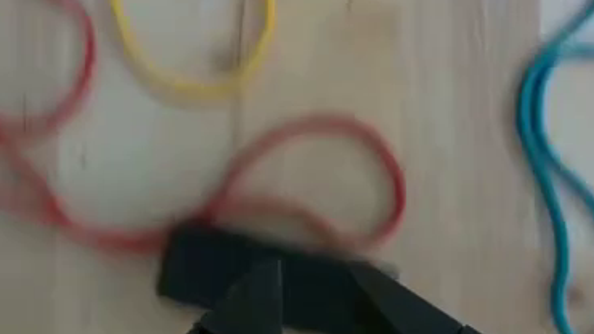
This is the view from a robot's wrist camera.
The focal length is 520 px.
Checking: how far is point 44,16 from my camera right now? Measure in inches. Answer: 5
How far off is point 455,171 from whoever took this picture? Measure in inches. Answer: 6
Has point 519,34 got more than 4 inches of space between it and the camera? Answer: yes
